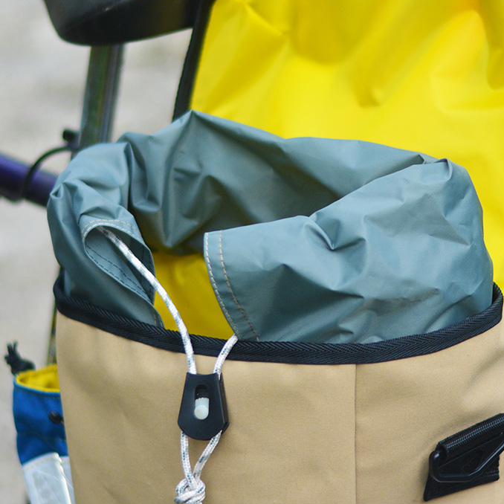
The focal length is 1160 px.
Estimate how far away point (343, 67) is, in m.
0.944
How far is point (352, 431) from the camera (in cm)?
70.3
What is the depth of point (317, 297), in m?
0.712
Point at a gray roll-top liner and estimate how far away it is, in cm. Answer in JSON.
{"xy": [278, 234], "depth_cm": 71.3}
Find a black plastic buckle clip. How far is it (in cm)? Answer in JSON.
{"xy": [468, 457], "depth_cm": 73.8}
